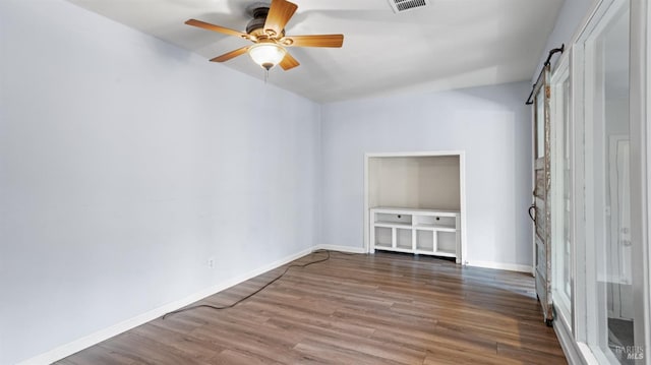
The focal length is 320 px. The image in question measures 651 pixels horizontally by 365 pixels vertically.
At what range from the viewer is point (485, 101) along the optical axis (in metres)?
4.55

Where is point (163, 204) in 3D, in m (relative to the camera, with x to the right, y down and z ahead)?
(-1.57, 0.22, 3.07)

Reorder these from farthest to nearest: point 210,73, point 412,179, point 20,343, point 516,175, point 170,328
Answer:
point 412,179 → point 516,175 → point 210,73 → point 170,328 → point 20,343

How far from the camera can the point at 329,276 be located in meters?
4.20

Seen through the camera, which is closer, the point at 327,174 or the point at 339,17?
the point at 339,17

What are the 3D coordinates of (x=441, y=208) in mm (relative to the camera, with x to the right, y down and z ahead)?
(1969, 447, 5355)

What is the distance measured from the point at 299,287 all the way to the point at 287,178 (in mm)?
1759

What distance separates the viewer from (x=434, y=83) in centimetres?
446

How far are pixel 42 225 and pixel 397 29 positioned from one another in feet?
10.5

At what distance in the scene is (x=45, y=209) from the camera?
2270 mm

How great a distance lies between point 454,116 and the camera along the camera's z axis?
4742mm

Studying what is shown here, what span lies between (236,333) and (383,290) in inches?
68.4

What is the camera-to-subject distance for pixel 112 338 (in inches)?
103

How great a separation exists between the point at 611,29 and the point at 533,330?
2282 millimetres

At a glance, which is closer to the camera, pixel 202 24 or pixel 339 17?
pixel 202 24

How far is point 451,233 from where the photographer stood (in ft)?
17.0

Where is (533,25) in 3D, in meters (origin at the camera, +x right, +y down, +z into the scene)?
(1.83, -1.38, 2.78)

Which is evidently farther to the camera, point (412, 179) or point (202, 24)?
point (412, 179)

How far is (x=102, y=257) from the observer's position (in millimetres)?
2592

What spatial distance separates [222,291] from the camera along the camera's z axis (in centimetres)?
366

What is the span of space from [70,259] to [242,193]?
6.25 ft

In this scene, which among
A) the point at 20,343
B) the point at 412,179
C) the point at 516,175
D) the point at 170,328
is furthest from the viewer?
the point at 412,179

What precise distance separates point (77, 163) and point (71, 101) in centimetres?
47
